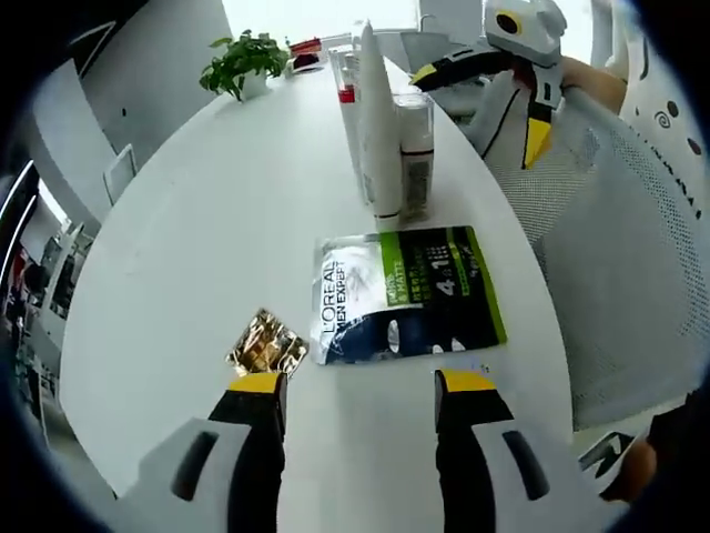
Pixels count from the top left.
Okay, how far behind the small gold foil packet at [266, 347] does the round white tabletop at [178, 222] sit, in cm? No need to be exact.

12

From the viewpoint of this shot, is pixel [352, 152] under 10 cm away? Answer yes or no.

No.

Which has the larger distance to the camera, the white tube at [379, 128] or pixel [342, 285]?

pixel [342, 285]

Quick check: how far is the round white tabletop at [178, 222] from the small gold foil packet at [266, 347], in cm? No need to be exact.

30

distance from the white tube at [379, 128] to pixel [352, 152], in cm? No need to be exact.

8

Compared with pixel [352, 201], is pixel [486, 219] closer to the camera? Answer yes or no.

Yes.

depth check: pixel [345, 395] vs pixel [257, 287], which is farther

pixel [257, 287]

